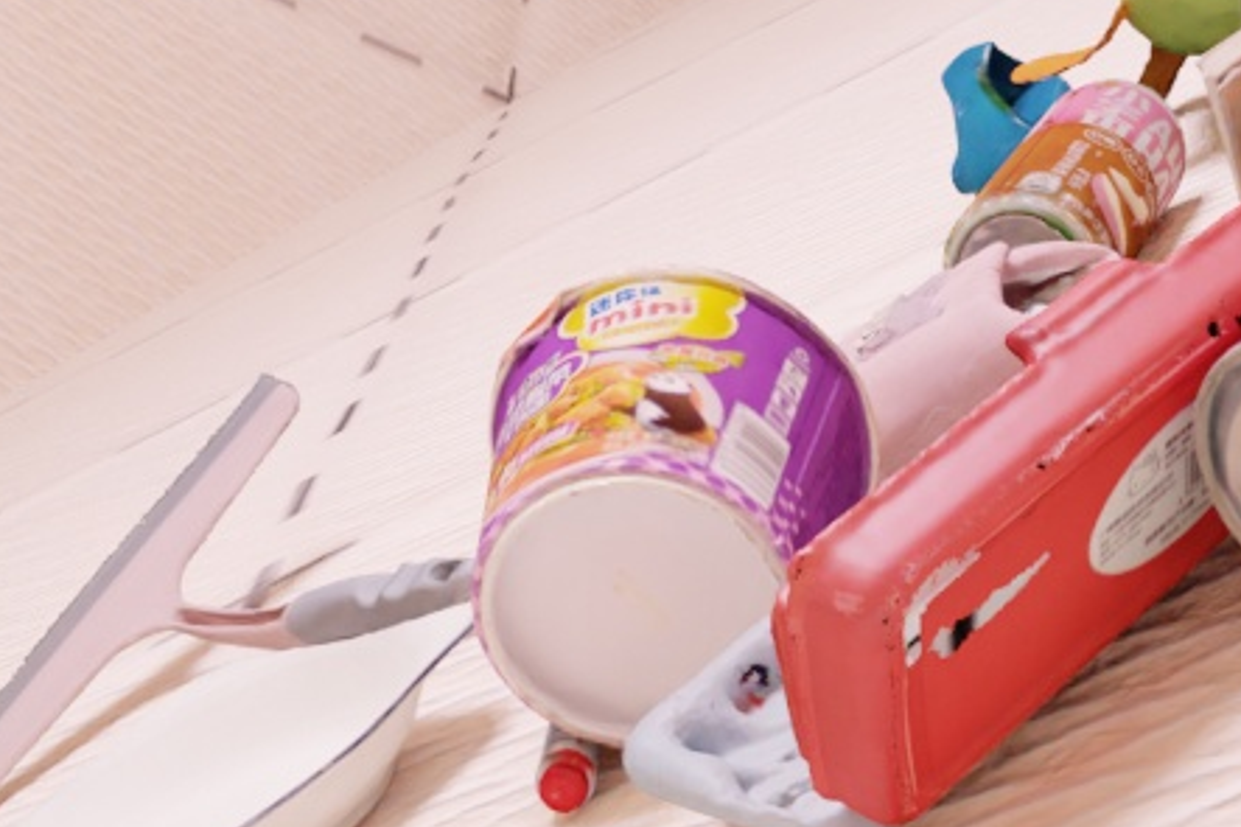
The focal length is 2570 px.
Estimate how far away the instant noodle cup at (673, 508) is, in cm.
68.8
